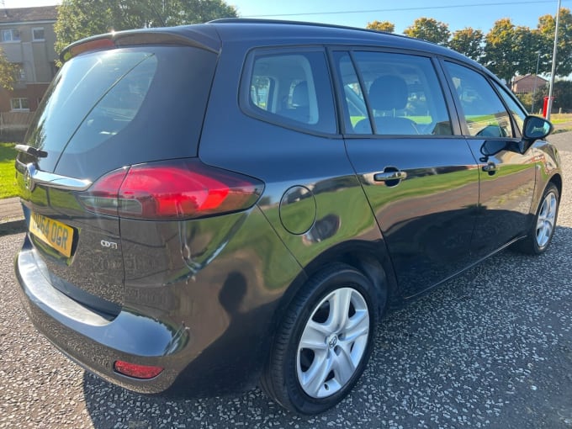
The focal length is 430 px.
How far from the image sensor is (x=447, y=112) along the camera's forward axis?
9.52 feet

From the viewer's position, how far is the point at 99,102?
1.92m

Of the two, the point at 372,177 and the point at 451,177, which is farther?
the point at 451,177

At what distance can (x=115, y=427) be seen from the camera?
208 centimetres

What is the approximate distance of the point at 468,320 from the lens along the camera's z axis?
3.07 metres

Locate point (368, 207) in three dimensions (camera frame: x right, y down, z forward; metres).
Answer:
(0.41, -0.04, 2.17)

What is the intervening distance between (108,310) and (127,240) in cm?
37

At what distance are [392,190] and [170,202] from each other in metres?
1.24

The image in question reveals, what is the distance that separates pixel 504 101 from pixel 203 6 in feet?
89.2

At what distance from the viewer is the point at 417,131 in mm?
2660

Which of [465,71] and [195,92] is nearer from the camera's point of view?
[195,92]

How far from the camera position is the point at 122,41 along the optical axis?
2008mm

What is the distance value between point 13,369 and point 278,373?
1.72 meters

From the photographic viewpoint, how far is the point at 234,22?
2113 mm

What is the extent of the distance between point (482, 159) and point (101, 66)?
2.48 metres

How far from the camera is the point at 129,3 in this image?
2395 centimetres

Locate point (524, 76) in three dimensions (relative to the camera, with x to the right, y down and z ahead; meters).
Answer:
(33.47, -19.30, 60.47)

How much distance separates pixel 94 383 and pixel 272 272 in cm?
141

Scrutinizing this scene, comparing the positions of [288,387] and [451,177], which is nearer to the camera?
[288,387]

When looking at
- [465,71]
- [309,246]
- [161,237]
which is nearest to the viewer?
[161,237]

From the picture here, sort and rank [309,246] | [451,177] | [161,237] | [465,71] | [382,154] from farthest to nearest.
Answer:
1. [465,71]
2. [451,177]
3. [382,154]
4. [309,246]
5. [161,237]

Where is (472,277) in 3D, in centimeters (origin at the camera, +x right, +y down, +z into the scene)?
(165, 55, 381)

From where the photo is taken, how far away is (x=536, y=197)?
391cm
